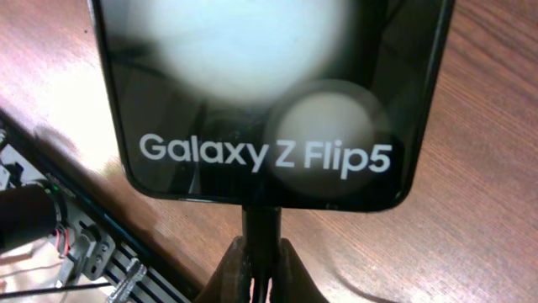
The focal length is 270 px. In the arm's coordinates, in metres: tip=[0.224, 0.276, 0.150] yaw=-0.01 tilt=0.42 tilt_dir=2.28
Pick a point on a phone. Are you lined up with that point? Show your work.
Phone: pixel (271, 92)
Spot straight below the gripper: (266, 251)
Error right in the image ≈ 0.009 m
Error up in the image ≈ 0.051 m
Image right, in the arm's axes = (cos(yaw), sin(yaw)) = (cos(-0.01), sin(-0.01)) = (1.000, -0.010)
Image up, in the arm's axes = (-sin(yaw), cos(yaw)) = (0.010, 1.000)
Move = error right × image right + error up × image up = 0.009 × (1.000, -0.010) + 0.051 × (0.010, 1.000) = (0.010, 0.051) m
Target = tip + move = (0.224, 0.276) + (0.010, 0.051) = (0.234, 0.327) m
Distance to move = √(0.010² + 0.051²) = 0.052 m
Lined up (within 0.02 m)? 0.052 ≥ 0.02, so no
